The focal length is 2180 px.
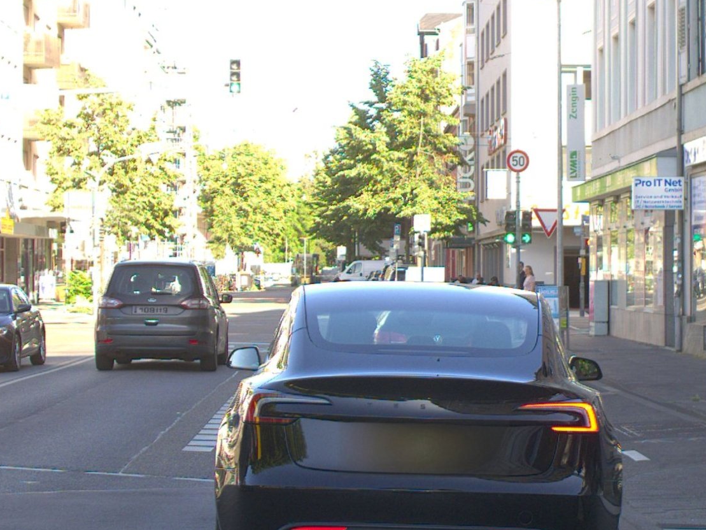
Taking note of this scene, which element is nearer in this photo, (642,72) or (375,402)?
(375,402)

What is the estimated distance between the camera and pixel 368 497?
349 inches

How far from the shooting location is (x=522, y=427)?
8.92 metres

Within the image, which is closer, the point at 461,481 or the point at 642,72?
the point at 461,481

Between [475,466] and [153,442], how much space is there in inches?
439

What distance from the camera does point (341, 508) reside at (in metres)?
8.91

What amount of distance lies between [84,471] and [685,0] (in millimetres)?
28590

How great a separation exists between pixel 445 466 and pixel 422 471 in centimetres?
10

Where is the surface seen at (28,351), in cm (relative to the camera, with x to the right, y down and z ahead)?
(-512, 137, 3452)

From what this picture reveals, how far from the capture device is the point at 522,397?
29.6 ft

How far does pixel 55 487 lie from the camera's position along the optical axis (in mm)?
15449

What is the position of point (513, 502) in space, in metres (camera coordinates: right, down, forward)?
(0.66, 0.96, 8.89)

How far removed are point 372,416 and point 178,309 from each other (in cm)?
2377

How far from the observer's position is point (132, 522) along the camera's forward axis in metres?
13.2

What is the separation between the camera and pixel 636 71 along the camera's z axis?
5166cm

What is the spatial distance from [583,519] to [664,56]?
38083 mm

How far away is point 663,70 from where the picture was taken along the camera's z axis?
46359mm

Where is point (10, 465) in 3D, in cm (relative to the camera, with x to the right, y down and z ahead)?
(-268, 156, 1708)

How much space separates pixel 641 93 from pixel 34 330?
19490 millimetres

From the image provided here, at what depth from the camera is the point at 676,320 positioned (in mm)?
44477
